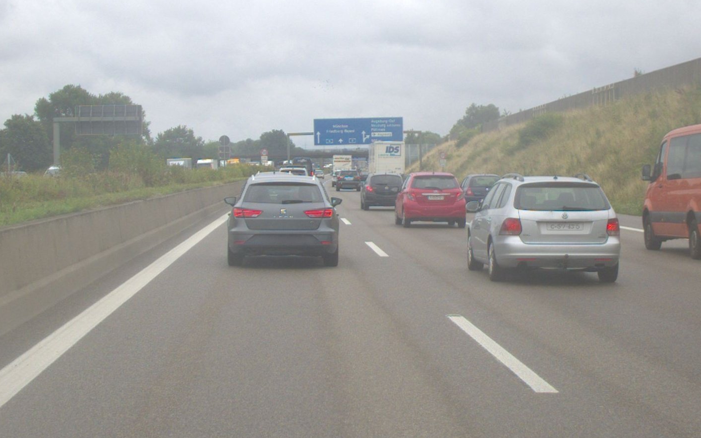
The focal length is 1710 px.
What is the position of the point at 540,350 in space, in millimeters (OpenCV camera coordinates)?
(1624, 1114, 14689)

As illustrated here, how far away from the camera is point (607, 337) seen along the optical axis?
1588cm

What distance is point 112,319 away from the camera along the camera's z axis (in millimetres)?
16985

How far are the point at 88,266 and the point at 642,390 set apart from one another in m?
10.4

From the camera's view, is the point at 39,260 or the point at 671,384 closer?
the point at 671,384

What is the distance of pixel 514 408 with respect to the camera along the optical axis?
11.0 metres

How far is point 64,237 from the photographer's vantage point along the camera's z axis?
1922 cm

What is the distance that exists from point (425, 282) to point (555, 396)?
37.2 ft

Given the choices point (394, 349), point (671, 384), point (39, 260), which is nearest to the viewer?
point (671, 384)

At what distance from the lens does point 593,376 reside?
1288 cm

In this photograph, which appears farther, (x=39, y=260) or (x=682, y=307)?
(x=682, y=307)

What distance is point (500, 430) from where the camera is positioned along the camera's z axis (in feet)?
33.6

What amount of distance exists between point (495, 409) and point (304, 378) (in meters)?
1.88

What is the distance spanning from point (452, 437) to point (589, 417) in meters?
1.21

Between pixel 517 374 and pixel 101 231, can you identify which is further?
pixel 101 231

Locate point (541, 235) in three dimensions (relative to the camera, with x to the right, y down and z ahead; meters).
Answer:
(2.41, 0.20, 21.52)

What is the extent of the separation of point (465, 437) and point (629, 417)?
128cm

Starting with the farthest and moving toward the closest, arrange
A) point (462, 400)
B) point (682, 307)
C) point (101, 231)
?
1. point (101, 231)
2. point (682, 307)
3. point (462, 400)

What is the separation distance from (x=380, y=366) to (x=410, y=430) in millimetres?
3276

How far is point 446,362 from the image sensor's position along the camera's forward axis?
1361 cm

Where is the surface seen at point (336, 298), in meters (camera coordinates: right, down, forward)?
(-0.16, 0.92, 19.89)

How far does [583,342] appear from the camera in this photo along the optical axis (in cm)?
1523

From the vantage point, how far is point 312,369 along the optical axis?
13262 millimetres
